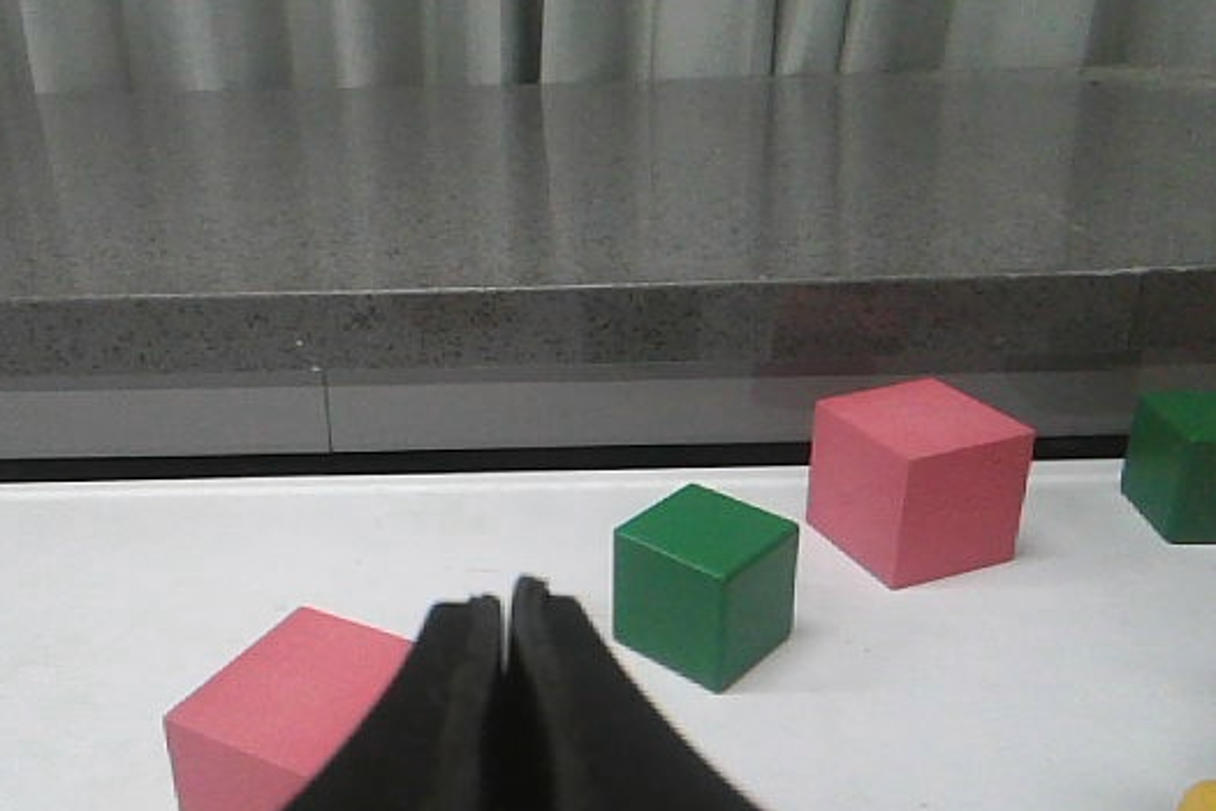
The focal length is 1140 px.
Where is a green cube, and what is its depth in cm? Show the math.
Pixel: (702, 559)
Opposite edges: (614, 552), (791, 620)
Span in pixels = sqrt((791 - 614)**2 + (620 - 552)**2) = 190 px
Physical span ~ 7.2 cm
Depth = focal length * physical span / span in pixels = 1140 * 7.2 / 190 = 43.2 cm
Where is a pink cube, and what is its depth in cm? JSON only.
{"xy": [920, 471], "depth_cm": 44.0}
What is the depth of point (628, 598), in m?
0.422
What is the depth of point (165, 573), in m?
0.489
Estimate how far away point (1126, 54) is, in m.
1.080
